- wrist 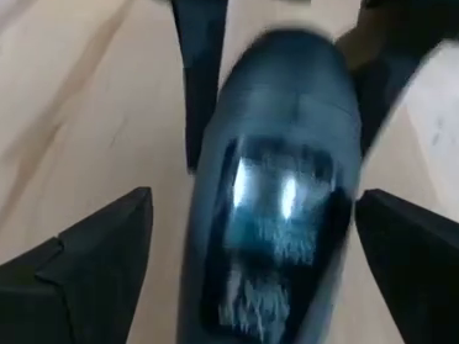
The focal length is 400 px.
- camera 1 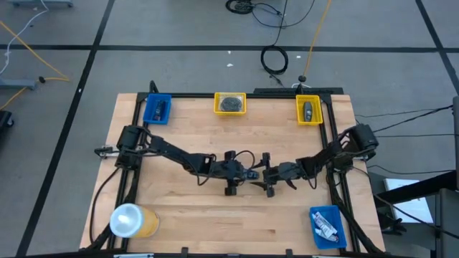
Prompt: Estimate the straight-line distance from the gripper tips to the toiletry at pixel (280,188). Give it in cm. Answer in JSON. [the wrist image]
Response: {"answer_cm": 1.0}

